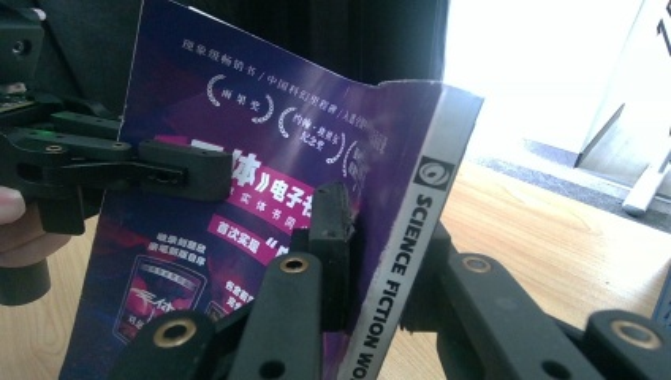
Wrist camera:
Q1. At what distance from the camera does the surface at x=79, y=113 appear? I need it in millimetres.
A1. Maybe 178 mm.

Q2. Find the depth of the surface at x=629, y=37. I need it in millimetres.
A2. Roughly 1244 mm.

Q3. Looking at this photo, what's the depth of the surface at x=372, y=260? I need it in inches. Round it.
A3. 3 in.

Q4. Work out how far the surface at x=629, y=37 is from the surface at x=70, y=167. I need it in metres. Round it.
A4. Estimated: 1.71 m.

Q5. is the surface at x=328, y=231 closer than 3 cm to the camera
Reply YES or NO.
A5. NO

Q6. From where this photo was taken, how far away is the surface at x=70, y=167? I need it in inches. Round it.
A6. About 5 in from the camera.

